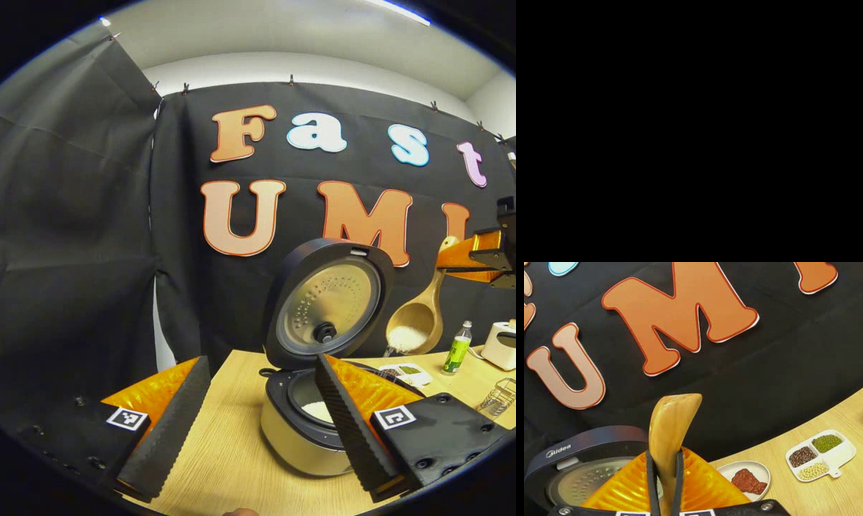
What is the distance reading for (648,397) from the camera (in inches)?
26.06

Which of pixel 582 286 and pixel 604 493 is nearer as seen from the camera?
pixel 604 493

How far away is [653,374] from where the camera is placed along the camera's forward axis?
2.040 ft

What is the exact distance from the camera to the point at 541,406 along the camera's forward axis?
744 millimetres

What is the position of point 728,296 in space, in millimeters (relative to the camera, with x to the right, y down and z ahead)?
(100, -268, 522)

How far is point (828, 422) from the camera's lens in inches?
22.71

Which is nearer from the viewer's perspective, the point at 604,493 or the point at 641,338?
the point at 604,493

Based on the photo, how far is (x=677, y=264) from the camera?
488mm

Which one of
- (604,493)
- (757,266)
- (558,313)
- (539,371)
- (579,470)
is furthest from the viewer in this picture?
(539,371)

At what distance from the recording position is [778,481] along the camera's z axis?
19.18 inches

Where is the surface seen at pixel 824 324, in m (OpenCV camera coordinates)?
(0.399, -0.194, 0.548)

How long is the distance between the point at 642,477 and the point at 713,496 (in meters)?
0.040

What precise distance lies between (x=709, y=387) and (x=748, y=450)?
279mm

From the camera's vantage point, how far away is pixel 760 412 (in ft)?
2.175

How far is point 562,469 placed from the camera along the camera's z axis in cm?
18.2

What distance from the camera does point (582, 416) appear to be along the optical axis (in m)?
0.741

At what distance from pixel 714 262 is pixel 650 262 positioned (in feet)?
0.584

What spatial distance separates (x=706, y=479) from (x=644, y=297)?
549 mm

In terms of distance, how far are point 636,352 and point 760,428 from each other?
18.62 inches

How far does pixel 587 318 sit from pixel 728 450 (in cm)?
66.6

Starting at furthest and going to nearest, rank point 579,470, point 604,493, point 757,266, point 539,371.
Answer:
point 539,371 → point 757,266 → point 579,470 → point 604,493

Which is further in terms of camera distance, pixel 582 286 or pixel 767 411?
pixel 767 411

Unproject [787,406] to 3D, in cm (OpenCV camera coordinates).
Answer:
(29.8, 7.4, 65.4)
